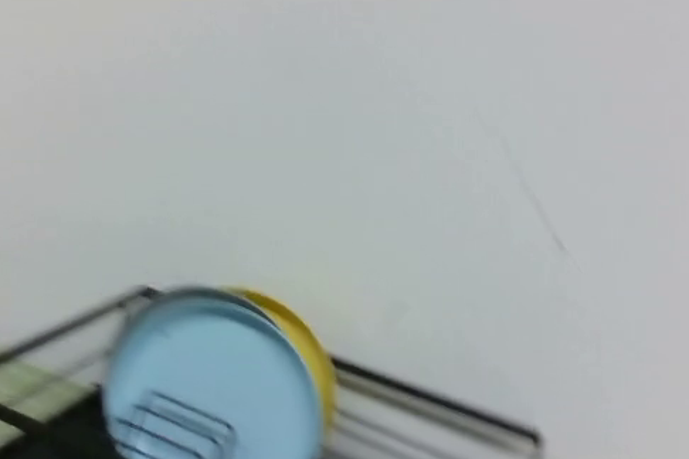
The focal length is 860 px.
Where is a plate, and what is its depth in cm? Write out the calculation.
Location: (211, 403)
Opposite edges: (115, 347), (321, 440)
Span in the image = sqrt((321 - 115)^2 + (440 - 347)^2) = 226 px
Real span: about 19.1 cm
Depth = focal length * real span / span in the image = 860 * 19.1 / 226 = 72.7 cm
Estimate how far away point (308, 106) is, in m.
0.74
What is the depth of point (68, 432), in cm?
73.3
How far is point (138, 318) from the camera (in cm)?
72.3
